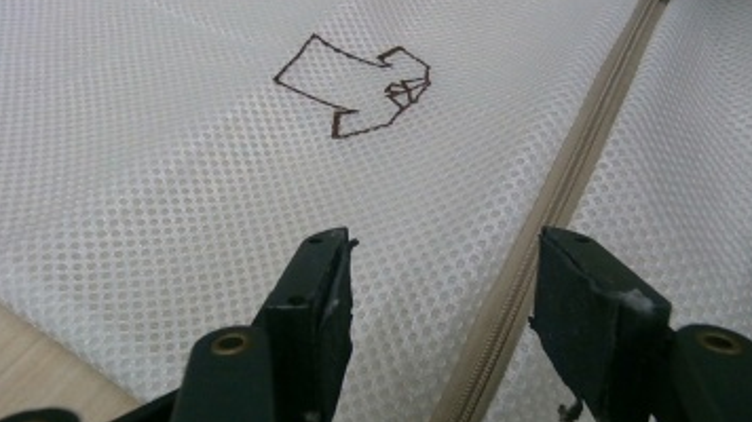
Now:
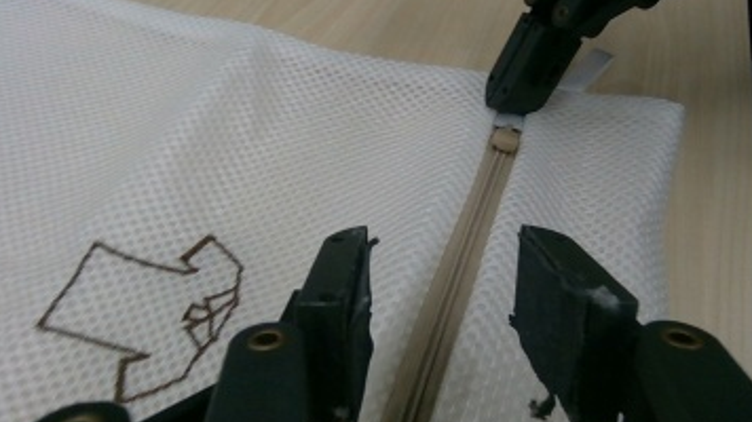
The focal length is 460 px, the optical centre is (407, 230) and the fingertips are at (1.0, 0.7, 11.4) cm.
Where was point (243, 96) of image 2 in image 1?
out of view
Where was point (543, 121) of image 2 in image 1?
out of view
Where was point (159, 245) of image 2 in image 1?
[361, 45]
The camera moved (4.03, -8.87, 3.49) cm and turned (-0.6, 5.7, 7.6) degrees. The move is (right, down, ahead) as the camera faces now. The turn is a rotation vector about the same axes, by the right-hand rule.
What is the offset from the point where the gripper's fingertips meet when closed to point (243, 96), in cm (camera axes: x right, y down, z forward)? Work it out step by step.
In image 1: out of view, so can't triangulate
Depth ≈ 21.2 cm
Right of the camera = (x − centre x) × depth / focal length = (243 − 407) × 21.2 / 460 = -7.6 cm
Down from the camera = (y − centre y) × depth / focal length = (96 − 230) × 21.2 / 460 = -6.2 cm
Offset = (right, down, depth) − fingertips = (-7.6, -6.2, 21.2) − (1.0, 0.7, 11.4) = (-8.6, -6.9, 9.8) cm
If I closed now, would that point be between the fingertips? no
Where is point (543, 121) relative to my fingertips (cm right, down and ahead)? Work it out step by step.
In image 1: out of view, so can't triangulate
Depth ≈ 20.4 cm
Right of the camera = (x − centre x) × depth / focal length = (543 − 407) × 20.4 / 460 = 6.0 cm
Down from the camera = (y − centre y) × depth / focal length = (121 − 230) × 20.4 / 460 = -4.8 cm
Offset = (right, down, depth) − fingertips = (6.0, -4.8, 20.4) − (1.0, 0.7, 11.4) = (5.0, -5.5, 9.0) cm
If I closed now, would that point be between the fingertips? no
